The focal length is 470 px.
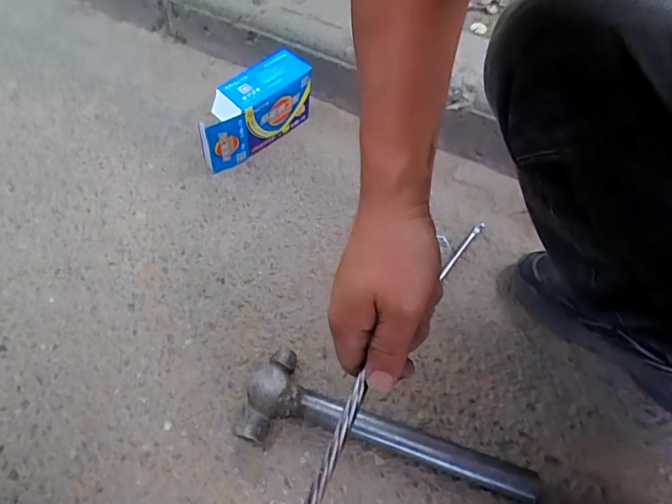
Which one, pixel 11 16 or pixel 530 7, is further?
pixel 11 16

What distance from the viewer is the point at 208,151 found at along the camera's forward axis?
68.4 cm

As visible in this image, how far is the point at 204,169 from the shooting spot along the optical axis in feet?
2.389

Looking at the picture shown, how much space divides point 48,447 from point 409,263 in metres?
0.480

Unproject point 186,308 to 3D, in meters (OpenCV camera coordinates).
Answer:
(-0.198, 0.075, 0.603)

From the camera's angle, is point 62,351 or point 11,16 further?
point 11,16

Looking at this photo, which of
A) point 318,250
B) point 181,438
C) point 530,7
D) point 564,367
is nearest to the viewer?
point 530,7

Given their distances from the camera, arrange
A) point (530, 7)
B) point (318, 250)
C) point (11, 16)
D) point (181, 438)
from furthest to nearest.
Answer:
point (11, 16) → point (318, 250) → point (181, 438) → point (530, 7)

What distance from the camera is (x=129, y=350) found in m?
0.565

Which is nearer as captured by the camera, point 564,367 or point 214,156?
point 564,367

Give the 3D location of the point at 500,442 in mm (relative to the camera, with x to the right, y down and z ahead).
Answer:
(182, 212, 535)

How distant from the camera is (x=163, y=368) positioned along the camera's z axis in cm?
55.5

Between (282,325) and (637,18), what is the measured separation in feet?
1.505

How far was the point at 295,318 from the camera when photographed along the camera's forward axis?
608mm

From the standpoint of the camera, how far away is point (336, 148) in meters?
0.791

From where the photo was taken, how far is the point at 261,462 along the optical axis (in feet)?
1.668

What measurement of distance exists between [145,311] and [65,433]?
166 millimetres

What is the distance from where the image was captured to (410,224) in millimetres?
272

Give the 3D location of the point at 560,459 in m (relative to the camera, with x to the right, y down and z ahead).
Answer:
(0.243, 0.226, 0.530)

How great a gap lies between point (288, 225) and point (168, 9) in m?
0.494

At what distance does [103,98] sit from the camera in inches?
31.61

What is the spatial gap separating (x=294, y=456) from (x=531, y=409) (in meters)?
0.277

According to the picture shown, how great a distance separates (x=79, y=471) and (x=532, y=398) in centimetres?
51.8
